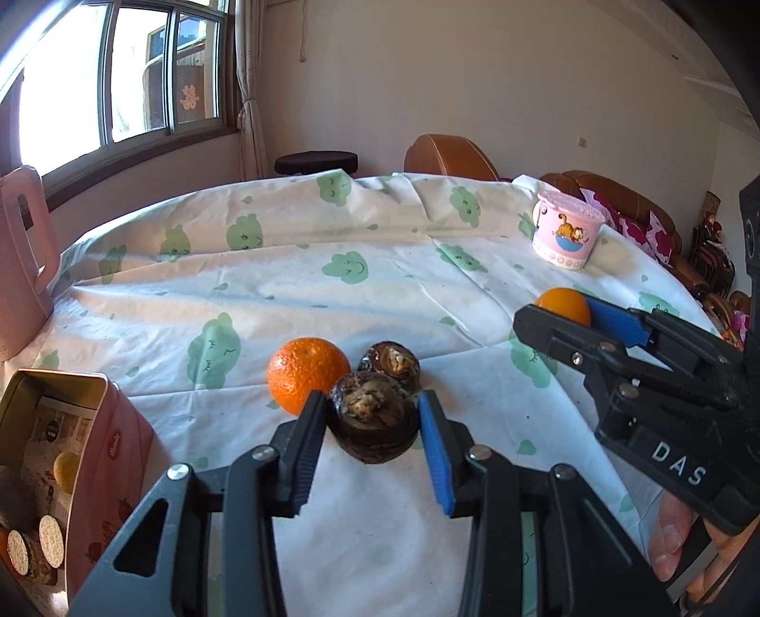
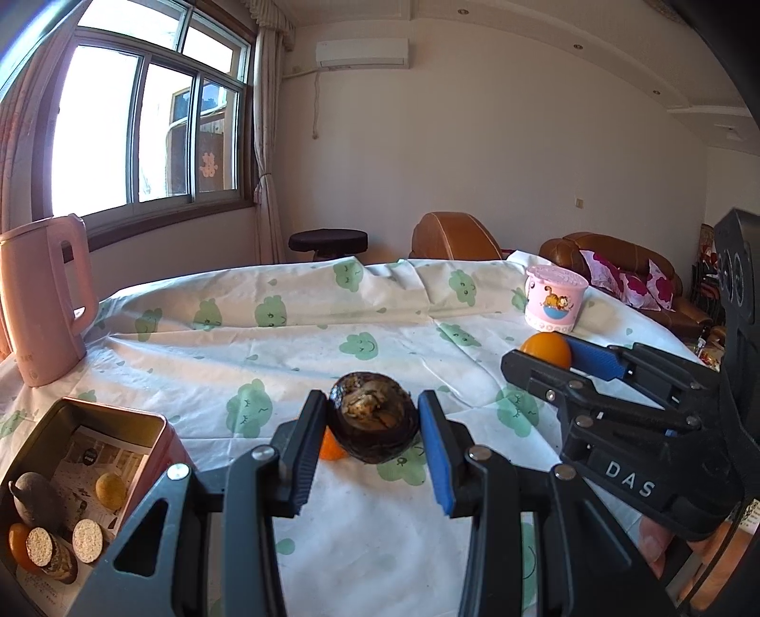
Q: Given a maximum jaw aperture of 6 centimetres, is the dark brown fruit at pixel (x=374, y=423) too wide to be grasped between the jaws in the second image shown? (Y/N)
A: N
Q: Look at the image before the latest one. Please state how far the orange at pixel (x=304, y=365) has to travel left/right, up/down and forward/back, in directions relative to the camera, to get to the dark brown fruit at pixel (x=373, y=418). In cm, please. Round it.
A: right 3 centimetres, down 2 centimetres, back 4 centimetres
